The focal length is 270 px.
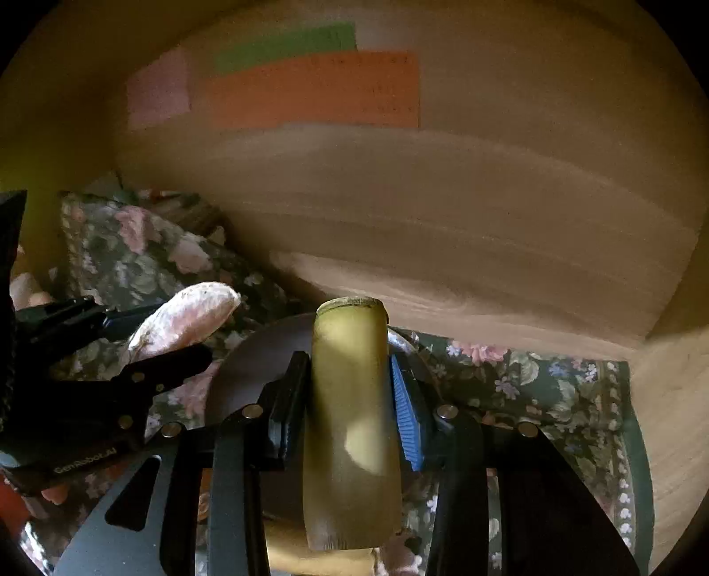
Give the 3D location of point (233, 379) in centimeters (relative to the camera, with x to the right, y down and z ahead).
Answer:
(-10.1, 7.6, 22.1)

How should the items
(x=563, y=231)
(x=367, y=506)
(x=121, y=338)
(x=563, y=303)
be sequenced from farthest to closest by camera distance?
(x=563, y=303), (x=563, y=231), (x=121, y=338), (x=367, y=506)

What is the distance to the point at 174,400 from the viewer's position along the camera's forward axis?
21.2 centimetres

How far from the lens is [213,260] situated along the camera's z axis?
0.242 meters

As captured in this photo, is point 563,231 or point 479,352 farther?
point 479,352

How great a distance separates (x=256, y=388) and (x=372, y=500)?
17.8cm

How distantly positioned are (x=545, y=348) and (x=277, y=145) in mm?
340

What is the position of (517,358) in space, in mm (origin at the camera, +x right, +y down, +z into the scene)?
(178, 67, 240)

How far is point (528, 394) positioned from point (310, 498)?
8.95 inches

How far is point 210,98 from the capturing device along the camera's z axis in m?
0.198

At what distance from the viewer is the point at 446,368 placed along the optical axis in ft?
0.795

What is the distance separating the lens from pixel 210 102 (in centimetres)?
20.1

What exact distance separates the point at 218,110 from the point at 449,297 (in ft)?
0.976

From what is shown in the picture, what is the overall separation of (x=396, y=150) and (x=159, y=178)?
1.042ft

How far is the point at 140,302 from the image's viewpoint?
22.5 cm

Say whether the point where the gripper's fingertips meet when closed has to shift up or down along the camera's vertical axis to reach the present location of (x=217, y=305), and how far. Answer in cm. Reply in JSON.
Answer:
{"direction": "up", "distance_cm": 3.0}

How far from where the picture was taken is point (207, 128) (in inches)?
8.74

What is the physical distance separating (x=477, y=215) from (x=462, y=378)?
0.480 feet

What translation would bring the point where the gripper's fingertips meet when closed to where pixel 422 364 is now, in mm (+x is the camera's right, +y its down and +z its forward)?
(64, 25, 96)

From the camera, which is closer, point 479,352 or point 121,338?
point 121,338

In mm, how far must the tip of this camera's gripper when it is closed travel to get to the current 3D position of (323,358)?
26

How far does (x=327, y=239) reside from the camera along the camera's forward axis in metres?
0.262

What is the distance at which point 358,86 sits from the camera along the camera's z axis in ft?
0.532

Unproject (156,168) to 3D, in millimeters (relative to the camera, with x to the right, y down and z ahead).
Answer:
(-262, -172, 279)

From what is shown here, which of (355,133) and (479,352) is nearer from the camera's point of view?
(355,133)

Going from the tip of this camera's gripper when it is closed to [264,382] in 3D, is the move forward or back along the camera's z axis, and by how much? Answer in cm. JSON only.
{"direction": "forward", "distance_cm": 10.0}

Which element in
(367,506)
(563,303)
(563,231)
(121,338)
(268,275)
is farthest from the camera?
(268,275)
